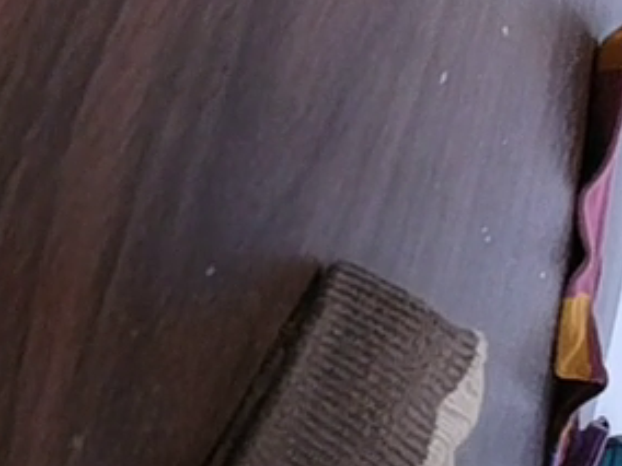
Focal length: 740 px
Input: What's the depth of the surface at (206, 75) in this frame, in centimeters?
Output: 8.9
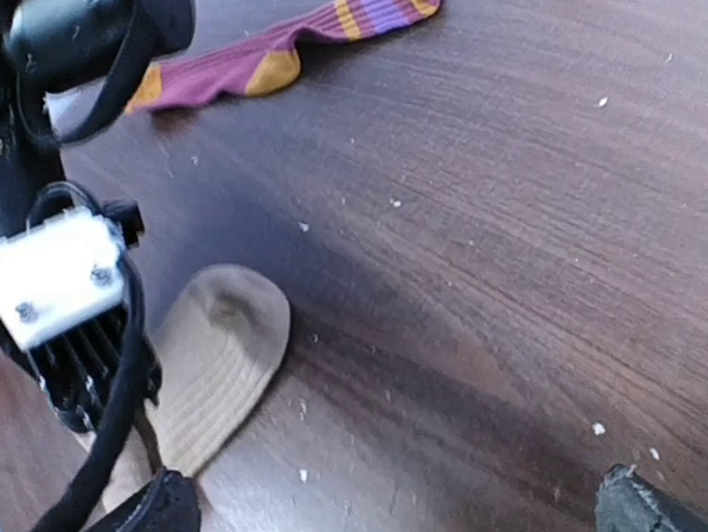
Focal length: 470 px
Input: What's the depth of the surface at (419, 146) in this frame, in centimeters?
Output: 22.8
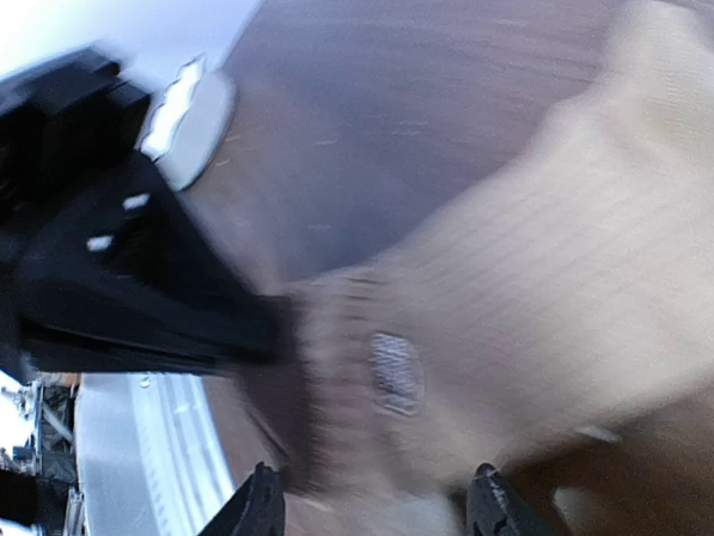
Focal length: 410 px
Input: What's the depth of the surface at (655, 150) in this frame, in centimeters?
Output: 8.5
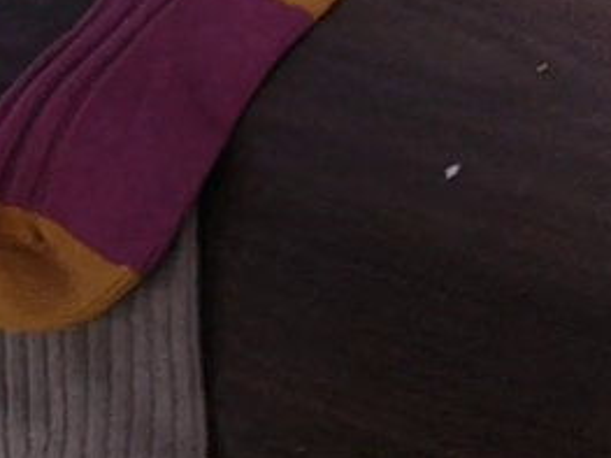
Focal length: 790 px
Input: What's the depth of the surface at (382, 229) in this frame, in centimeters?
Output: 24.3
